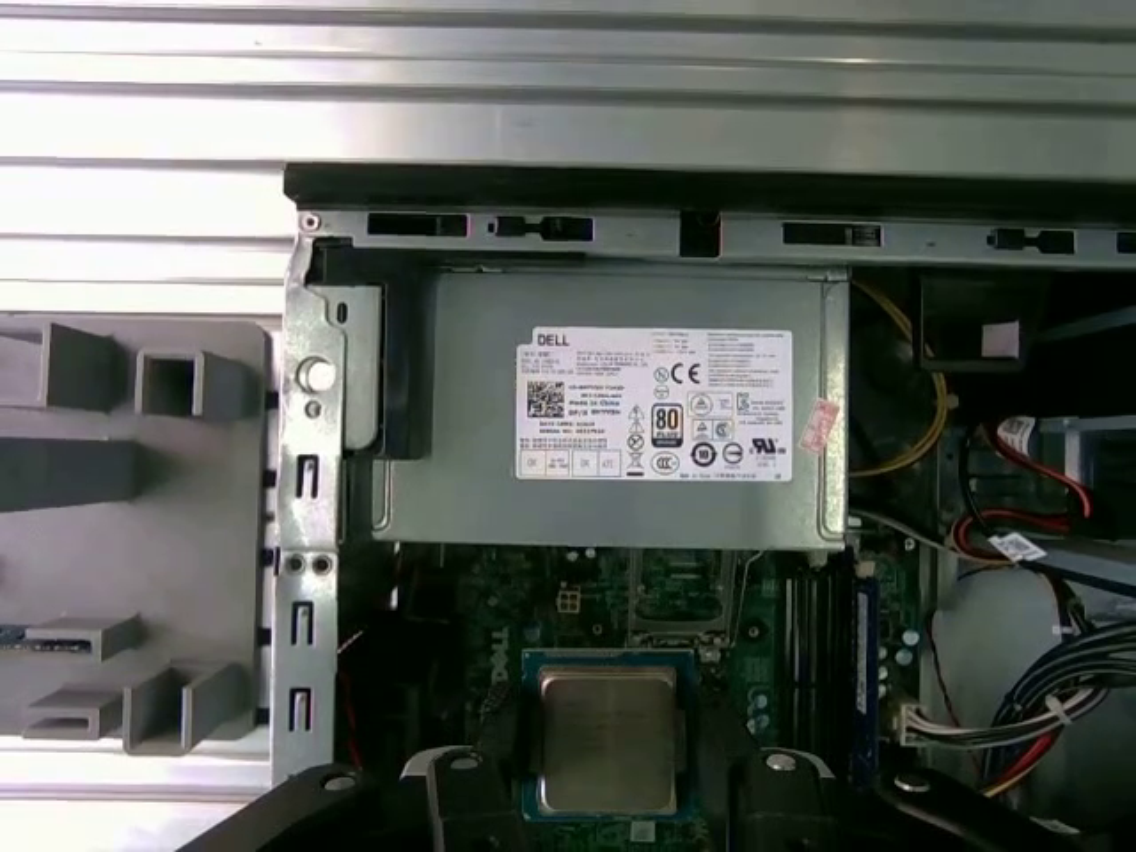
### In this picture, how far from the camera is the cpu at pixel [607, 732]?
The depth is 15.1 cm.

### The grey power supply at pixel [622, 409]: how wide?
roughly 7.9 cm

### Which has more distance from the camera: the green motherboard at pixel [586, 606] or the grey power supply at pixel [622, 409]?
Looks like the green motherboard.

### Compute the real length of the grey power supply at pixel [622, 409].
It comes to about 11.6 cm.

